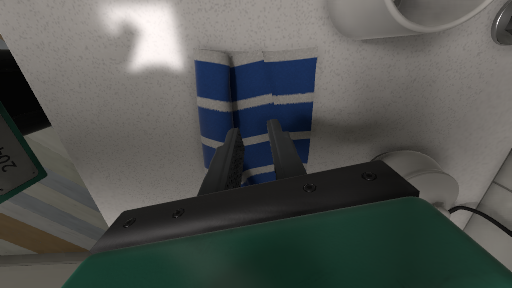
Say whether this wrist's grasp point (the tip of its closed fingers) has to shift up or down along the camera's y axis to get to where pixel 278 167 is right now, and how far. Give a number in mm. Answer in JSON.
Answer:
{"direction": "down", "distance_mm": 22}

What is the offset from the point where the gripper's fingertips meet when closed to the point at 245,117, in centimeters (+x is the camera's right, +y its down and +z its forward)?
(-1.3, -2.5, 5.3)

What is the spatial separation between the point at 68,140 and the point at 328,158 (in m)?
0.357

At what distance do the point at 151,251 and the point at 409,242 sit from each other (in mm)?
70

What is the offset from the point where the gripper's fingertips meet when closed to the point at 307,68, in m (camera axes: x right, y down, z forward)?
(0.060, -0.077, 0.029)

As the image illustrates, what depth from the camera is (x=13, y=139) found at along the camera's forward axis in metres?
0.278

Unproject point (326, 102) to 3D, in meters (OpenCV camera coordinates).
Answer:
(0.088, -0.052, 0.233)

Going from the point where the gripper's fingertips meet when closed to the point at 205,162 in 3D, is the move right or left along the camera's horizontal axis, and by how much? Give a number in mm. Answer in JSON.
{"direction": "left", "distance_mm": 68}

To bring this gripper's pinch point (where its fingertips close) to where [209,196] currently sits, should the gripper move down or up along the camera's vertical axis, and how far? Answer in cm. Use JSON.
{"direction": "down", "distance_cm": 3.0}

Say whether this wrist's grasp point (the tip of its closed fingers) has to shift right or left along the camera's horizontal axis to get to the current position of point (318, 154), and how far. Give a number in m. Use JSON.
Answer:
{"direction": "right", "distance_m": 0.089}

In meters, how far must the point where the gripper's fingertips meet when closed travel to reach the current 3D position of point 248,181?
0.107

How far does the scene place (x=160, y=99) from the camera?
9.04 inches

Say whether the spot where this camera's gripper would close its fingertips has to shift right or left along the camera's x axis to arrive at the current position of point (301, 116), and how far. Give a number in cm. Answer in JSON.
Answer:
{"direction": "right", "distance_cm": 5.9}

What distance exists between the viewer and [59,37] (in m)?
0.200

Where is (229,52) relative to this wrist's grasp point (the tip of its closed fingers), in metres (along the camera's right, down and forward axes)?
(-0.029, -0.092, 0.021)

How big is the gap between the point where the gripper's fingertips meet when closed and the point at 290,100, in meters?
0.076

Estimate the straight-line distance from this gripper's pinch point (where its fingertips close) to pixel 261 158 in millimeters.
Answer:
85

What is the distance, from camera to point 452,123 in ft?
0.808

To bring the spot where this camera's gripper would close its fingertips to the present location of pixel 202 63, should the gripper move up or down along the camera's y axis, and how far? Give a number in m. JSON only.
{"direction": "up", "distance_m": 0.075}

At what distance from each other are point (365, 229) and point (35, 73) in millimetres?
343
